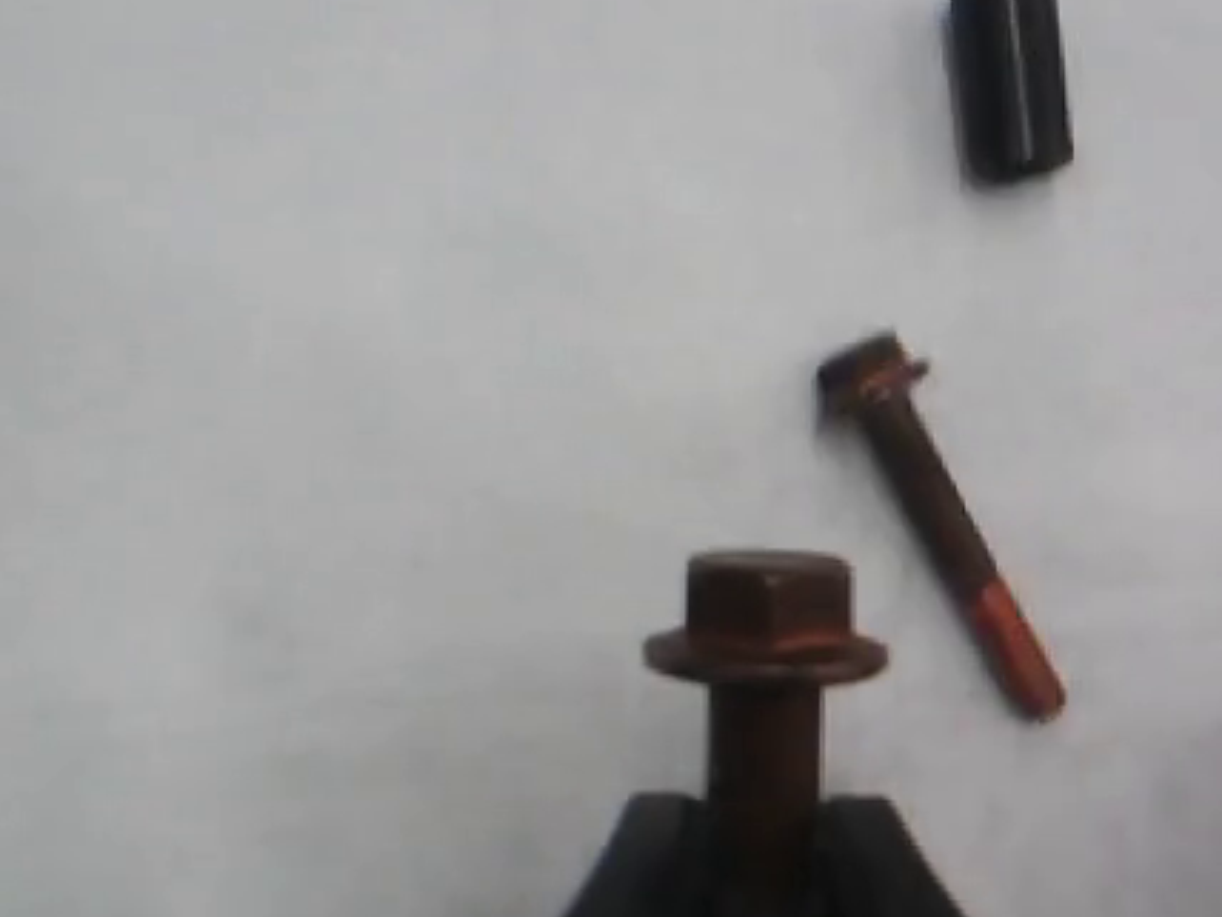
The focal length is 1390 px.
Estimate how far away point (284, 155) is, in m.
0.21
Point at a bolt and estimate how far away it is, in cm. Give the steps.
Pixel: (863, 384)
Opposite edges: (851, 349), (1058, 674)
Apparent span = √((1058 - 851)² + (674 - 349)²) = 385 px
Physical span ≈ 6.7 cm
Depth = focal length · physical span / apparent span = 1390 · 6.7 / 385 = 24.2 cm
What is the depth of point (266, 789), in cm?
21.5
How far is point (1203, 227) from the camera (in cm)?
25.4
